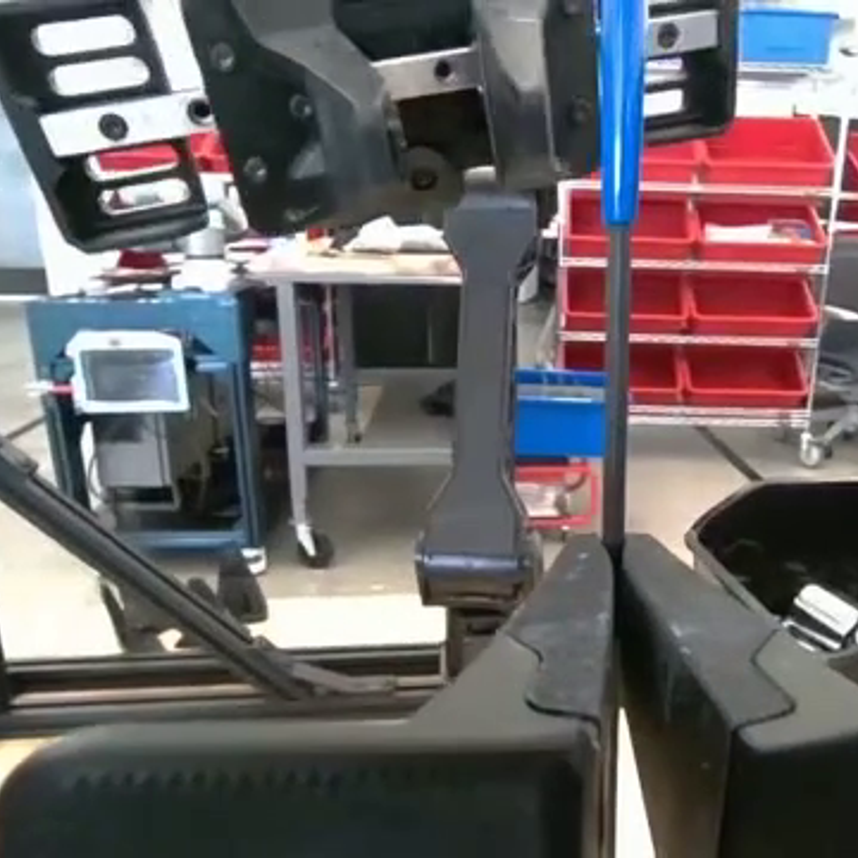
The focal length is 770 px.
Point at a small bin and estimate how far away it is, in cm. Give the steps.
Pixel: (742, 306)
Edge pixels: (689, 306), (813, 306)
Size in the image = 813 − 689 = 124 px
Physical size ≈ 54.7 cm
Depth = focal length × physical size ÷ size in the image = 770 × 54.7 ÷ 124 = 339.7 cm
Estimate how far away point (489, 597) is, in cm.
54.5
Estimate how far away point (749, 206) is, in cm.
328.3
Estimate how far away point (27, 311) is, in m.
2.080
